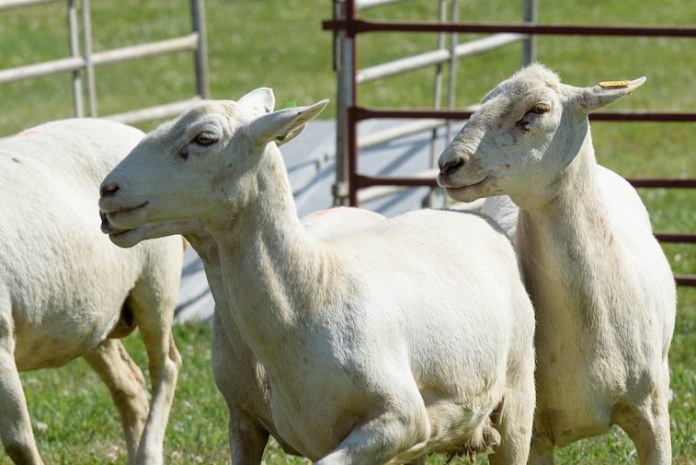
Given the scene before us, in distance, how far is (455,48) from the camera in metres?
21.8

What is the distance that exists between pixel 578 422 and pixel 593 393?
0.61 ft

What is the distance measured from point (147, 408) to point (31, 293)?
191 centimetres

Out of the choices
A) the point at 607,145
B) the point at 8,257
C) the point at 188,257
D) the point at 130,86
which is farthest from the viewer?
the point at 130,86

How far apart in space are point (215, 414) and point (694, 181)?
402 cm

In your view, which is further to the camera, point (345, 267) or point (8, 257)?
point (8, 257)

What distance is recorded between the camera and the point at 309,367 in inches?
374

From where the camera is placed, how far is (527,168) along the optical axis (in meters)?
10.1

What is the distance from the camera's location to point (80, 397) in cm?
1669

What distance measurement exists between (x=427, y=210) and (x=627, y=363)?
93 centimetres

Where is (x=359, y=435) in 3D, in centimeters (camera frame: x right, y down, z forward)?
(3, 56, 937)

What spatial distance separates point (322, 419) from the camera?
9.56 metres

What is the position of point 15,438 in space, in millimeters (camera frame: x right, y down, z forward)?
(-1243, 769, 12708)

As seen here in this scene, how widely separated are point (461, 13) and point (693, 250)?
771 inches

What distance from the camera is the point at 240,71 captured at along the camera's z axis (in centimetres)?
3754

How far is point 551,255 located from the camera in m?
10.5

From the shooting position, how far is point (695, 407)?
15.3 metres

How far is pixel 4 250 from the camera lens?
12.7 metres

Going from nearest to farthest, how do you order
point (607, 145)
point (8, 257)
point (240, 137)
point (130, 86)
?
point (240, 137) < point (8, 257) < point (607, 145) < point (130, 86)

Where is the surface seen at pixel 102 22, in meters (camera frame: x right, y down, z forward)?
(-3.11, -2.65, 43.23)

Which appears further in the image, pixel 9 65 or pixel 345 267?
pixel 9 65

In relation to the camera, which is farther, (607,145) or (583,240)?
(607,145)

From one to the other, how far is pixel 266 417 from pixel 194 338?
7.95 m
